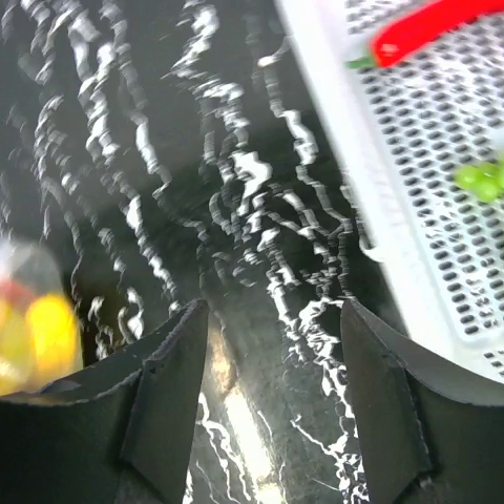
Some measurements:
For the slowest grab of the chili @ (x=432, y=25), should the gripper parked at the left or right edge of the picture be used?
Left.

Cropping away the half of the image without the chili @ (x=432, y=25), which half would be kept, right or left?
Right.

Splitting the image down the middle, would the left piece hold more or less of the white basket @ (x=432, y=210) than the right piece?
Less.

